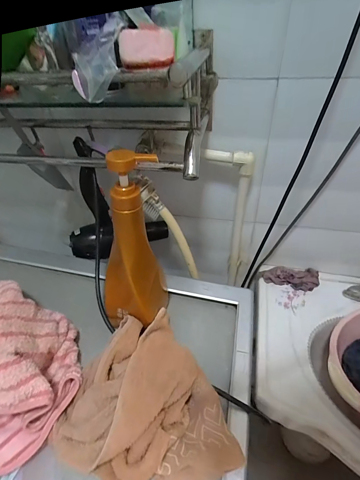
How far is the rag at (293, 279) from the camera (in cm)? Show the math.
Edge pixels: (260, 276), (319, 280)
Physical size ≈ 15.0 cm
Size in the image = √((319 - 260)² + (280 - 276)²) = 59 px
Focal length ≈ 280 px
Distance from the camera = focal length × physical size / size in the image = 280 × 15.0 / 59 = 71.2 cm
